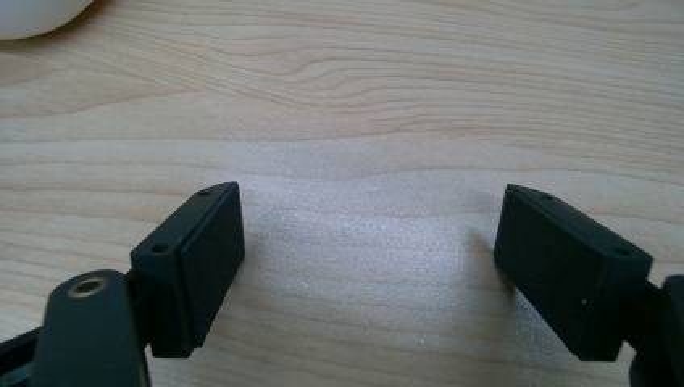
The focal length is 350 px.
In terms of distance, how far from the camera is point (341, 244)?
10.4 cm

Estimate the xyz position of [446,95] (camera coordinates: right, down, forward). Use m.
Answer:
(0.039, -0.037, 0.131)

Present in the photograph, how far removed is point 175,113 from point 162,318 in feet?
0.281

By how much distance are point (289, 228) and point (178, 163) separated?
45mm

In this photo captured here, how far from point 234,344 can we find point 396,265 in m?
0.048

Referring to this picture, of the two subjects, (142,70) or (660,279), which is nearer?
(660,279)

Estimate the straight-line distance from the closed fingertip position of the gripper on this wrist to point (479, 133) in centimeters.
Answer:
5.0

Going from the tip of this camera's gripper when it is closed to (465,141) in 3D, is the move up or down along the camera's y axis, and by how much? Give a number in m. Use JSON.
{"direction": "up", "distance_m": 0.025}

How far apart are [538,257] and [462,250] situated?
3.0cm

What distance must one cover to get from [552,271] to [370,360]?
48 millimetres

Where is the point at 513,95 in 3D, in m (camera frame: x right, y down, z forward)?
(0.065, -0.037, 0.133)

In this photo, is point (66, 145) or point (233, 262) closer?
point (233, 262)

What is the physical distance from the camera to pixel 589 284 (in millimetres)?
62

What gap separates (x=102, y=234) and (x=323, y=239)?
2.62 inches

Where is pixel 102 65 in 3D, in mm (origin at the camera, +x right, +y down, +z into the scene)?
(-94, -50, 137)

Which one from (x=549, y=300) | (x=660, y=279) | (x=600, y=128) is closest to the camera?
(x=549, y=300)

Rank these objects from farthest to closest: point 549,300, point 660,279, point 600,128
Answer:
1. point 600,128
2. point 660,279
3. point 549,300

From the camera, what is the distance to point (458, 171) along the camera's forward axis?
4.57 inches

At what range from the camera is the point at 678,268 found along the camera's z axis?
10.3cm

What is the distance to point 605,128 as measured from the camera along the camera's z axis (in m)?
0.127

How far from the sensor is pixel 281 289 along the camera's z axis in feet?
0.319

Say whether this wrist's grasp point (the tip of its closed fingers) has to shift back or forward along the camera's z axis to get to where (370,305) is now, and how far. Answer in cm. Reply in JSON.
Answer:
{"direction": "back", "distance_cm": 1.7}

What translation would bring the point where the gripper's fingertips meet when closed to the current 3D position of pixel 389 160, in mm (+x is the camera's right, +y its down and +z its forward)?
(7, -17, 5)

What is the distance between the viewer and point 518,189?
0.272 feet

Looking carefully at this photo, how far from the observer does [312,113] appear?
0.126 metres

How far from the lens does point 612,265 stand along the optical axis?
0.058 m

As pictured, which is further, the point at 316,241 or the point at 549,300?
the point at 316,241
